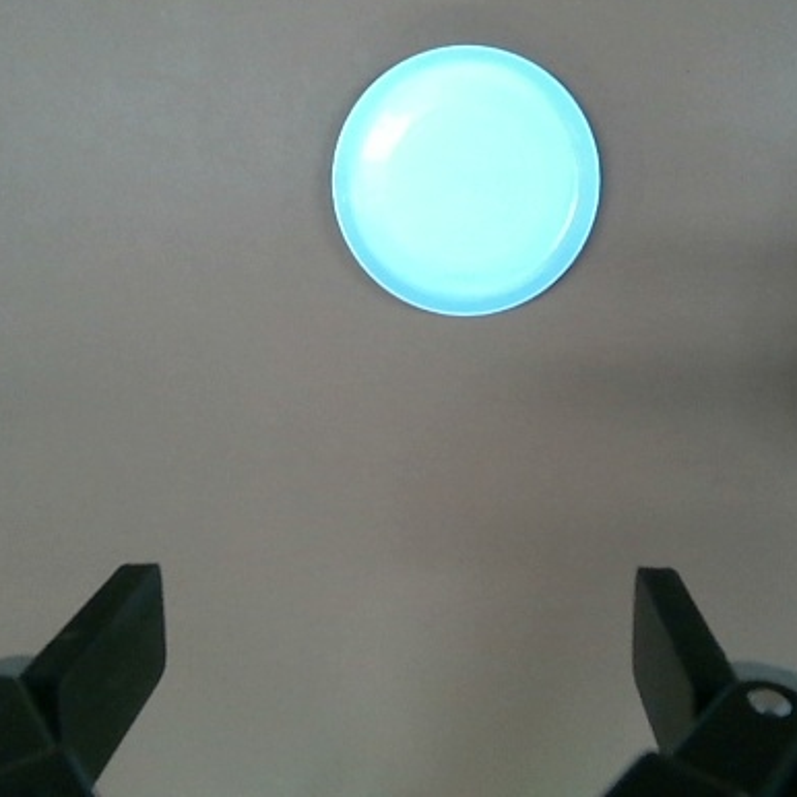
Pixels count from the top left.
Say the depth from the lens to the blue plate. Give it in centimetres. approx. 56.5 cm
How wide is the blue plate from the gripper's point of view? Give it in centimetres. approx. 18.6 cm
